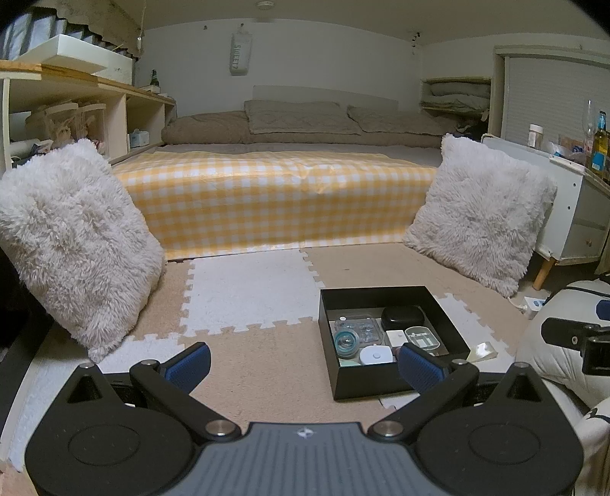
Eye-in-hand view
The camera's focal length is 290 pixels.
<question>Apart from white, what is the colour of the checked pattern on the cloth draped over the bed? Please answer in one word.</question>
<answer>Yellow</answer>
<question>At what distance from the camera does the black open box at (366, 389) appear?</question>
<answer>Its depth is about 35.5 cm.</answer>
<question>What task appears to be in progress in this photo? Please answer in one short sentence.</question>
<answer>A gripper appears to be positioned near an open box of small items, possibly to pick up or sort them, although the exact task is not clear.</answer>
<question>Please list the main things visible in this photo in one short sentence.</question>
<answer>The photo shows a bed with a checked cover, fluffy cushions, an open box of small items, interlocking floor mats, shelves, a cabinet and part of a robotic gripper.</answer>
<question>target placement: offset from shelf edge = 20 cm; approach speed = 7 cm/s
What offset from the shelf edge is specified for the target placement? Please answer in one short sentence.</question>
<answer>The specified offset from the shelf edge is 20 cm.</answer>
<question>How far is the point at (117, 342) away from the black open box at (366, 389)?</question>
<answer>Looks like 41.1 cm.</answer>
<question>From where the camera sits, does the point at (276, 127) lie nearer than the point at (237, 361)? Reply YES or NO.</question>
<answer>NO.</answer>
